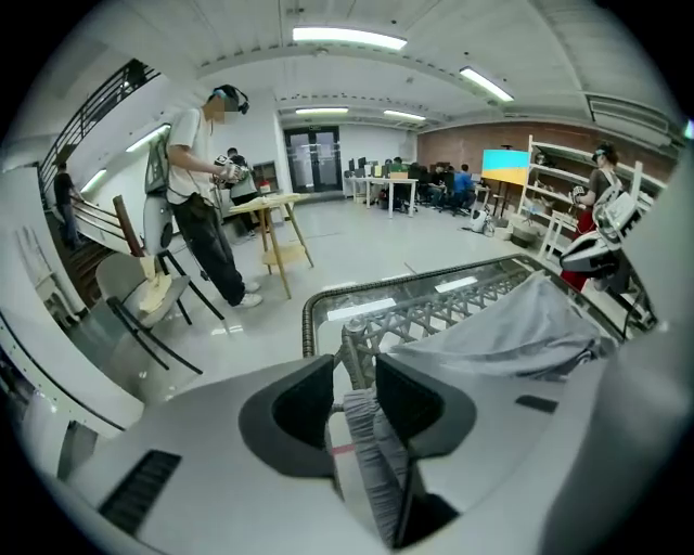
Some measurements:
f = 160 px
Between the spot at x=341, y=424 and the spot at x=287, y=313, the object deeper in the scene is the spot at x=287, y=313.
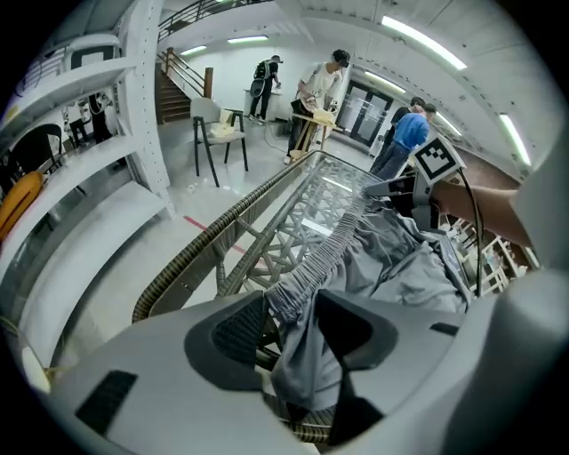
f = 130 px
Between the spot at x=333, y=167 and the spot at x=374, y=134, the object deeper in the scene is the spot at x=374, y=134.
